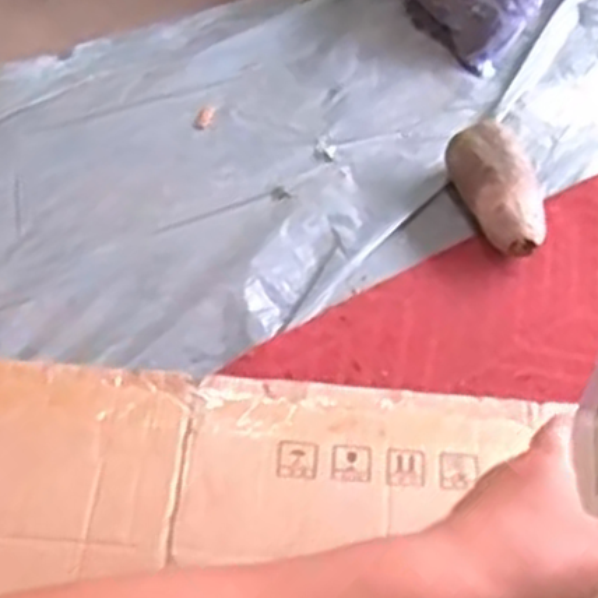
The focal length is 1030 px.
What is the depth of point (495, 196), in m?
1.018
